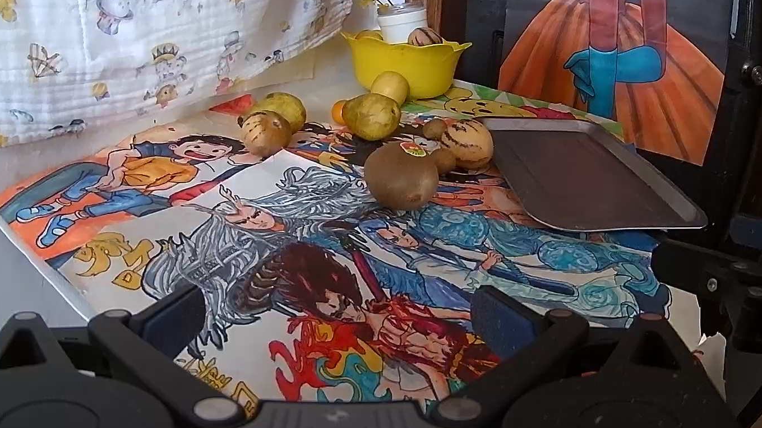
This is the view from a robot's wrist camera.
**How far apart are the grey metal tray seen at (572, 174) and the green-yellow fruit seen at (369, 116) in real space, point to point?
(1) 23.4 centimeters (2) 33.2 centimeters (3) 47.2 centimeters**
1

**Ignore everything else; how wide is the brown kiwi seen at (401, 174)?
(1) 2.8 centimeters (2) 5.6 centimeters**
2

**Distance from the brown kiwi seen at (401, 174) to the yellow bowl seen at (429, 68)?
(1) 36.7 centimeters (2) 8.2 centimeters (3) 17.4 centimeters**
1

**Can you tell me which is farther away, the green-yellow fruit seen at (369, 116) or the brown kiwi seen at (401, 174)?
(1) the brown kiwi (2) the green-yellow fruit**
2

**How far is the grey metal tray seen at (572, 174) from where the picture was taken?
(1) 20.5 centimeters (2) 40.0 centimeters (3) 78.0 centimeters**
2

